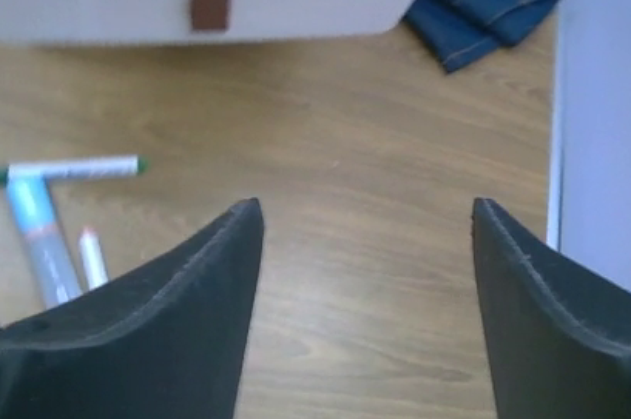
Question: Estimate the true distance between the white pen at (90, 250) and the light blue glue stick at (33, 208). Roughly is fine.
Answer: Approximately 5 centimetres.

